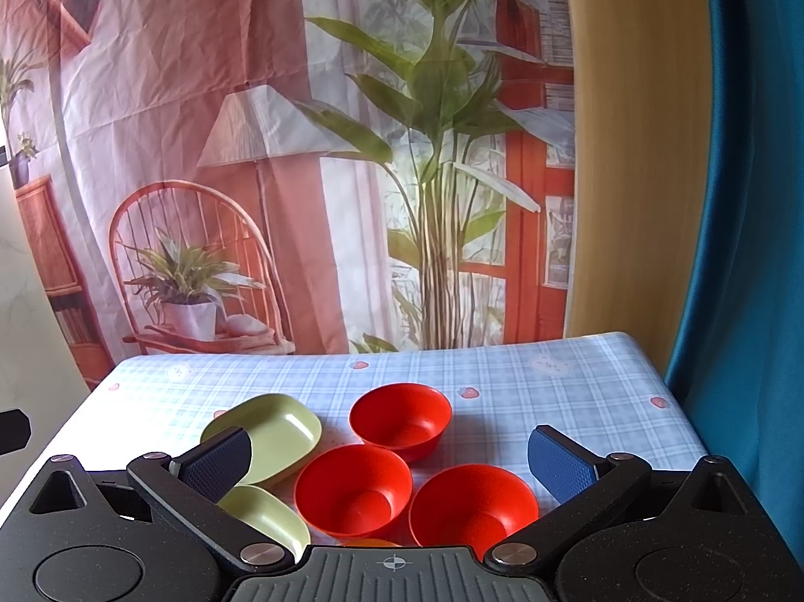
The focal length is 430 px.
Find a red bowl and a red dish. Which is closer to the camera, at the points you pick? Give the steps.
Red bowl: pixel (353, 490), depth: about 45.8 cm
Red dish: pixel (401, 417), depth: about 54.6 cm
Comparison: 45.8 < 54.6
Closer: red bowl
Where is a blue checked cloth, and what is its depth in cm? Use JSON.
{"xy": [596, 389], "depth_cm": 56.1}
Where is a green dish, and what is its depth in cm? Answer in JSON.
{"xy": [283, 430], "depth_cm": 55.9}
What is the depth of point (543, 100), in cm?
53.9
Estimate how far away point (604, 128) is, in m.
0.548
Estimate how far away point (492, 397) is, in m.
0.578
